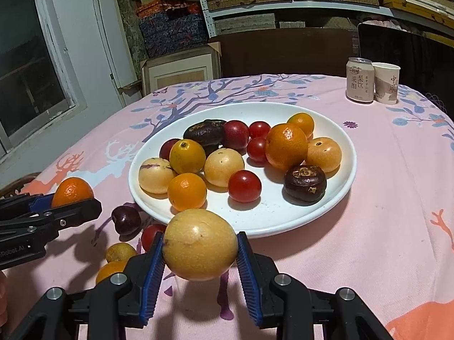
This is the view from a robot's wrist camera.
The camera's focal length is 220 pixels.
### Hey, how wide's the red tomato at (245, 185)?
2.9 cm

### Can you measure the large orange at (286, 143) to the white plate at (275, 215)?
6.8 cm

